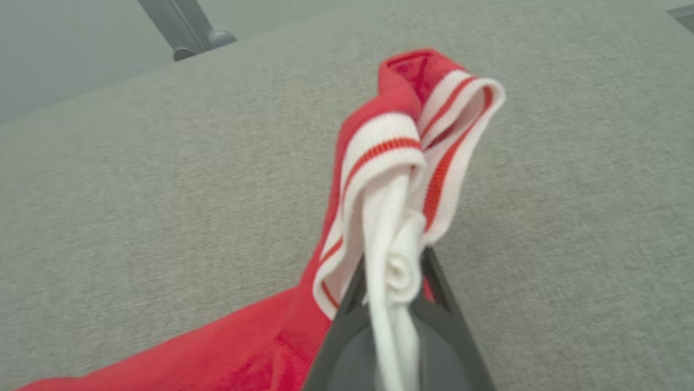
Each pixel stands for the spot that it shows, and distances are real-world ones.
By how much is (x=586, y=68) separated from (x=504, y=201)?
112 mm

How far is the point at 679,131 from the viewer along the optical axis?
0.645 ft

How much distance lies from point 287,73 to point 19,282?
21.3 centimetres

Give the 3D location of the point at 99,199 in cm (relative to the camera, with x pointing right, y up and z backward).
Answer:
(-15.8, -0.3, -26.7)

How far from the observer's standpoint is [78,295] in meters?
0.225

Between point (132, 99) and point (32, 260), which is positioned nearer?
point (32, 260)

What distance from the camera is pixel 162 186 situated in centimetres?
25.9

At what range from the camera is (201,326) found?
0.196m

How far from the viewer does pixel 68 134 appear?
323 millimetres

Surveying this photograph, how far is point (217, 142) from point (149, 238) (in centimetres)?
7.5

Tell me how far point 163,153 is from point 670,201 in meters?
0.297

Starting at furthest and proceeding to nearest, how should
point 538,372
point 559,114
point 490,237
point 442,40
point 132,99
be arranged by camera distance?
point 132,99 → point 442,40 → point 559,114 → point 490,237 → point 538,372

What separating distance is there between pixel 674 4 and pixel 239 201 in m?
0.856

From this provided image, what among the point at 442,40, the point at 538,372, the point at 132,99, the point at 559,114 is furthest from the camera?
the point at 132,99

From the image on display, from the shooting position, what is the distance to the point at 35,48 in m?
0.593

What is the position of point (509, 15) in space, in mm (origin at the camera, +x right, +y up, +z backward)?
(116, 128, -280)

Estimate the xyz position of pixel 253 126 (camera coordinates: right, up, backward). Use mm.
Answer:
(-61, 45, -272)

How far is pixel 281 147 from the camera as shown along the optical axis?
25.5cm

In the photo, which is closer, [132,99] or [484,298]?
[484,298]

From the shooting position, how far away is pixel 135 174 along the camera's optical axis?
27.2cm

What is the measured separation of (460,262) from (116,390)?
16.3 centimetres

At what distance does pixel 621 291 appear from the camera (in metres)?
0.160
